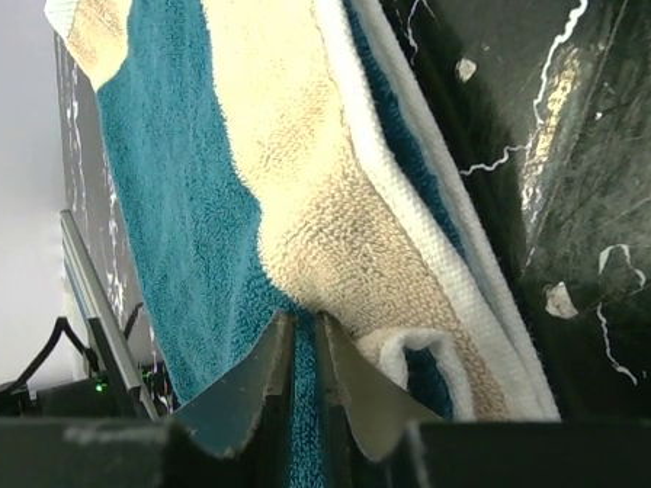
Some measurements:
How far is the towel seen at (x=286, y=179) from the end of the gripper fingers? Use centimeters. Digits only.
4
